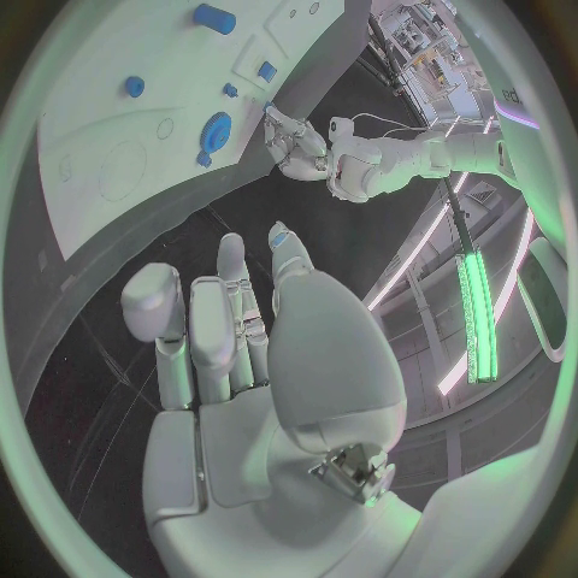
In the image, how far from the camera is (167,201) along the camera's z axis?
0.24 m

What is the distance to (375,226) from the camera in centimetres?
113.7

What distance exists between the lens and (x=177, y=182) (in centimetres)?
22.1

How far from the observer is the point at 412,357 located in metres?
2.10

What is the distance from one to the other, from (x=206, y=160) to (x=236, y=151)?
5.45 inches

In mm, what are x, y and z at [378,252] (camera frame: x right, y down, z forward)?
(805, -248, 1224)

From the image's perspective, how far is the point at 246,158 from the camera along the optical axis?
415mm

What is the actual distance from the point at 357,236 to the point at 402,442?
5.535 ft

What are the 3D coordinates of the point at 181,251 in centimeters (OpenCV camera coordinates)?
(-56.3, -16.8, 78.6)

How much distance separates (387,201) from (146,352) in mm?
1692

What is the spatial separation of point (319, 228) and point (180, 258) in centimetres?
92.4

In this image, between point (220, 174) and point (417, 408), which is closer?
point (220, 174)

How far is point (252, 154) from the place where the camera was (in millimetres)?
429

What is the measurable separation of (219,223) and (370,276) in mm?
1262

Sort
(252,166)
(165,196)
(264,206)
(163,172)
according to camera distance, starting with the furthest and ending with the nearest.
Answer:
(264,206)
(252,166)
(165,196)
(163,172)

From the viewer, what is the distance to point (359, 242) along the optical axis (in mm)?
1183

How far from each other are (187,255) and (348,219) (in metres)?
1.10

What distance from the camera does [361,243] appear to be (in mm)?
1190

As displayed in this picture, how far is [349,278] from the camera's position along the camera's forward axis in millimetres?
1307

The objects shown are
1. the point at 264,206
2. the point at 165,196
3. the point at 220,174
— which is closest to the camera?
the point at 165,196

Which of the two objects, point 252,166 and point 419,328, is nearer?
point 252,166

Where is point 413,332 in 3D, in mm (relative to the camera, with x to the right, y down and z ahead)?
(2205, 597, 2196)

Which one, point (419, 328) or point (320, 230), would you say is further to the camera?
point (419, 328)
